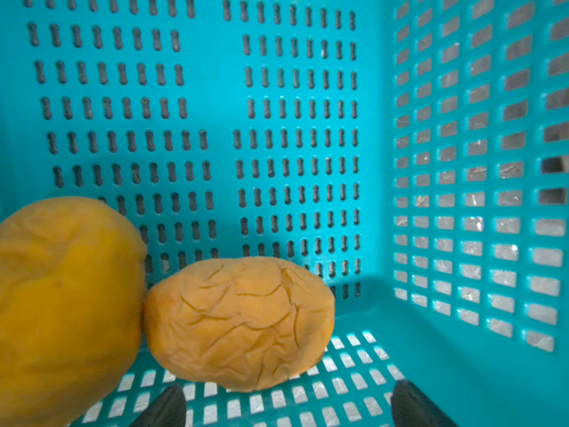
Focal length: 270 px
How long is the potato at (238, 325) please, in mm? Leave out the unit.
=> 84
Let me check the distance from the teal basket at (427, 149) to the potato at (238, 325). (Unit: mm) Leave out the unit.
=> 126
